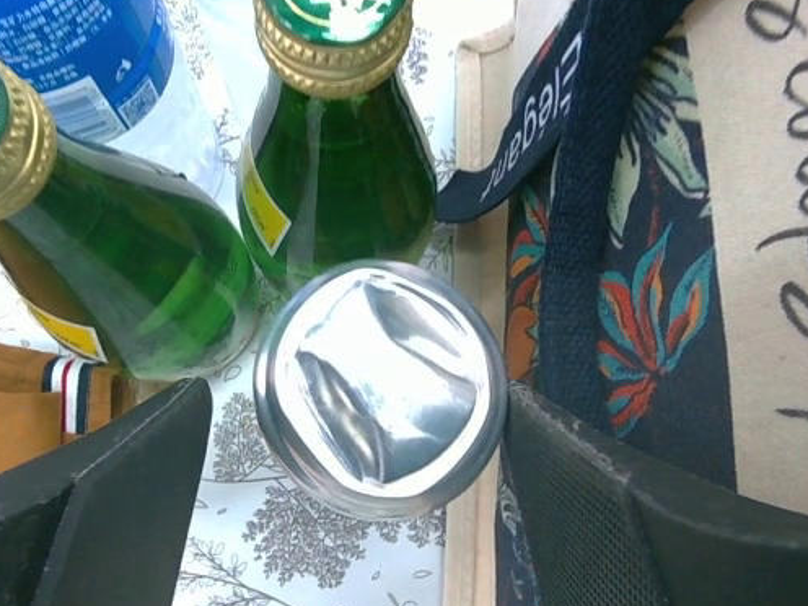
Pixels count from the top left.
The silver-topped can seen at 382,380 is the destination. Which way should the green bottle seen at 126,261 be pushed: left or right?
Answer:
right
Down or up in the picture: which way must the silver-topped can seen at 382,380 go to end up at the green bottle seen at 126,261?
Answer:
up
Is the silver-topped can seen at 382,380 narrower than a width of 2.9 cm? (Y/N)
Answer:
N
